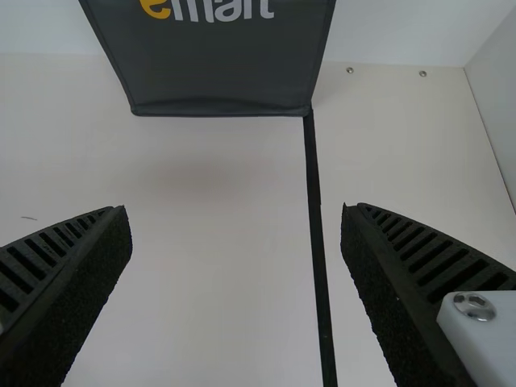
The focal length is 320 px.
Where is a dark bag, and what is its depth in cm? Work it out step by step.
Position in the image: (208, 58)
Edge pixels: (109, 58), (321, 58)
Span in pixels = 321 - 109 = 212 px
Actual span: about 28.8 cm
Distance = focal length * actual span / span in pixels = 320 * 28.8 / 212 = 43.5 cm
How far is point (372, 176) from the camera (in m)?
0.498
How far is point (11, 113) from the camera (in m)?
0.516
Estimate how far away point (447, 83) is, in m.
0.591
